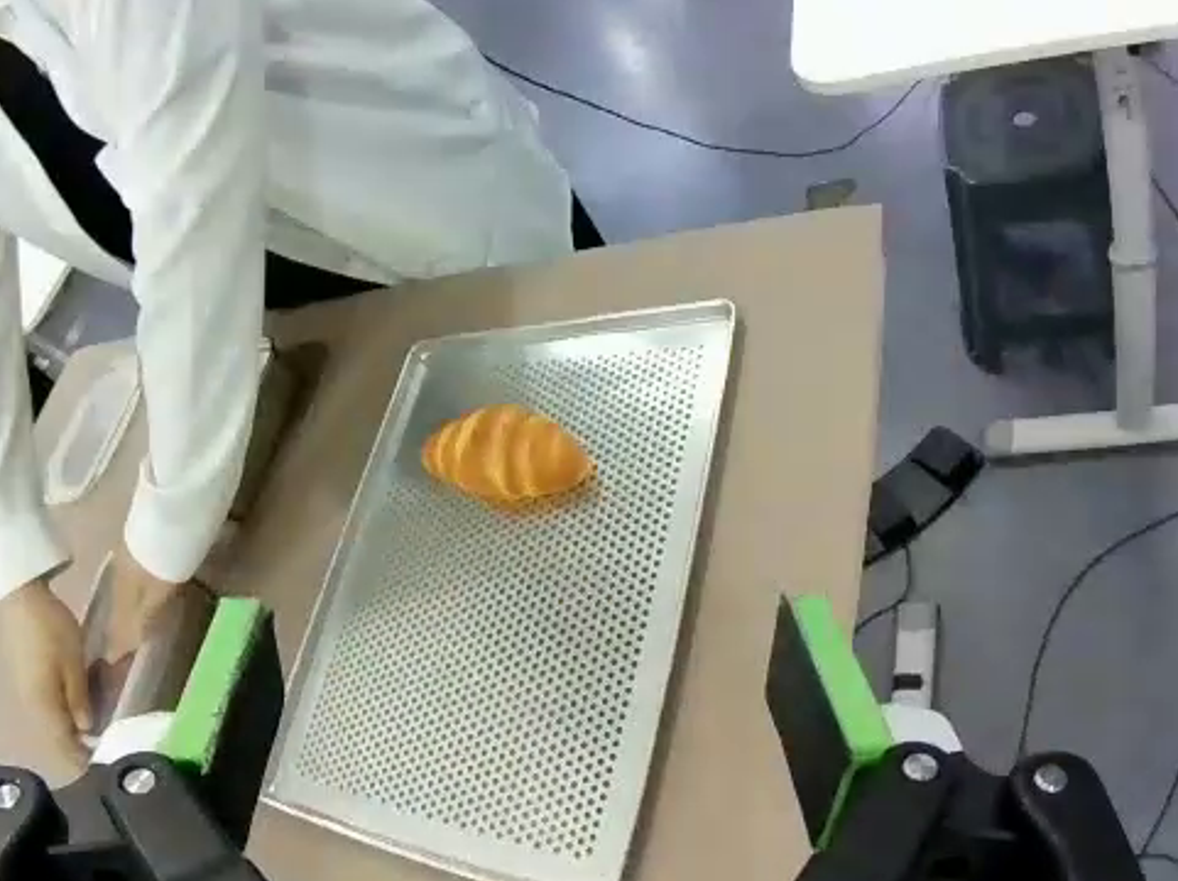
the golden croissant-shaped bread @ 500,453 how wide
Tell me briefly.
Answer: From the image, the width of the golden croissant-shaped bread @ 500,453 is estimated at 6.8 centimeters.
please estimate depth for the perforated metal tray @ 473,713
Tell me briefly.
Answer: The perforated metal tray @ 473,713 has a depth from the camera of 54.7 centimeters.
